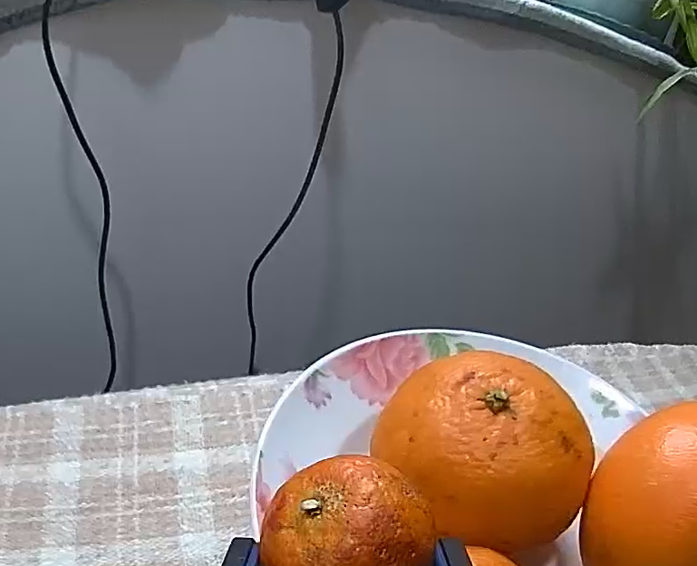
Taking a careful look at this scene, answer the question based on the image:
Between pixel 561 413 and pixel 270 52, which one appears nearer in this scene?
pixel 561 413

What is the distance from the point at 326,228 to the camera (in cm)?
42.4

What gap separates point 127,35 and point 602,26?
39.3 cm

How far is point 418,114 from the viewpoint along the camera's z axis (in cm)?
39.5

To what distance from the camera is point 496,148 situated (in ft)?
1.407

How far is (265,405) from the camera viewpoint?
22.8cm

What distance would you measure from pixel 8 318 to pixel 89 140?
0.494 ft

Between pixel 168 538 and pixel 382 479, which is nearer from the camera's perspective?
pixel 382 479

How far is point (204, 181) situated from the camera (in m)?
0.373

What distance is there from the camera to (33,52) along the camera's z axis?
0.934ft

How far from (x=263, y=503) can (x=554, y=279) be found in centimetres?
44.9

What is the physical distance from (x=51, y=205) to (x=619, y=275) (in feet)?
1.760

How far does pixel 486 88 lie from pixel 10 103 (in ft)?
1.073

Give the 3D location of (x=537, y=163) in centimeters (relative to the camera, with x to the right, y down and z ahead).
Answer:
(15.6, -10.6, 44.8)

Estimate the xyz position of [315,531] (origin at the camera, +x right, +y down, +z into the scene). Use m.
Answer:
(-0.006, 0.046, 0.097)

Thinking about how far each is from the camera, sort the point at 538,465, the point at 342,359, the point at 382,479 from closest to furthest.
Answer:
the point at 382,479
the point at 538,465
the point at 342,359

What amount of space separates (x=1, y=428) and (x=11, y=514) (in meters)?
0.044

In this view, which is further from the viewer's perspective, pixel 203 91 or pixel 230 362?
pixel 230 362

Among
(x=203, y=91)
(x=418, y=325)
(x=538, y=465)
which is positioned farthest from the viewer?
(x=418, y=325)

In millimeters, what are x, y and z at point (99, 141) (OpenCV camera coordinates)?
(-159, -99, 332)

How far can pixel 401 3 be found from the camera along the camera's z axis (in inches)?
13.48

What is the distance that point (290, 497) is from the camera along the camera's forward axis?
0.349ft

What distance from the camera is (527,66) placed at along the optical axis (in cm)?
39.5
